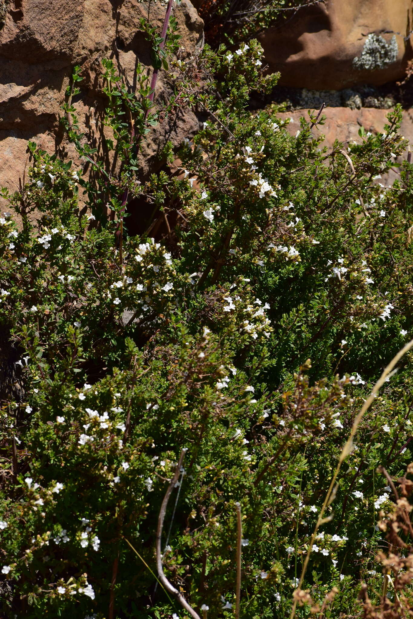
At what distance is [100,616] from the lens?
2.27 meters

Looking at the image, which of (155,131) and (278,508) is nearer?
(278,508)

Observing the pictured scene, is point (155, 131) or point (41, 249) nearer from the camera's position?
point (41, 249)

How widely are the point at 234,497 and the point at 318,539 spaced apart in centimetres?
53

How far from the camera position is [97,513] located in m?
2.31

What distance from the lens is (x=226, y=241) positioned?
3.31m

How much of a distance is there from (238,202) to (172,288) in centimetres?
72

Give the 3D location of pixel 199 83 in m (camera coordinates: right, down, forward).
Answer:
(-0.05, -1.65, 3.89)

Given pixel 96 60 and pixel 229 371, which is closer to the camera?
pixel 229 371

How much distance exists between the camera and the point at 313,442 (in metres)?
2.90

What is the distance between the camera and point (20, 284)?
2.94 m

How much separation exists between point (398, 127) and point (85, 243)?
2.38 metres

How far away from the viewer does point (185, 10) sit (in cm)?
411

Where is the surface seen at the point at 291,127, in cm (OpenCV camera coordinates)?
(81, -173, 506)

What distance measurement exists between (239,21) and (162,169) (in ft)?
5.34

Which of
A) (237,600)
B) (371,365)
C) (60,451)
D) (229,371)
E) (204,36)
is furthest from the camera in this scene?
(204,36)

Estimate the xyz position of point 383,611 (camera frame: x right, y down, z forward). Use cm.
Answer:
(66, 114, 200)

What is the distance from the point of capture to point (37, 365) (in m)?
2.71

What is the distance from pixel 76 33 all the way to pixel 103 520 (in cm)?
295

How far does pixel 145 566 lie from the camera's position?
2326mm

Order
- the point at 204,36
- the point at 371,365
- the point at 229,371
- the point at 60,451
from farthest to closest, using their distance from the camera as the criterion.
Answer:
the point at 204,36 → the point at 371,365 → the point at 229,371 → the point at 60,451

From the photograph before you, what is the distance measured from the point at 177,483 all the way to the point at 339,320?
1.63 meters

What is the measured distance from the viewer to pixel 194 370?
232 centimetres
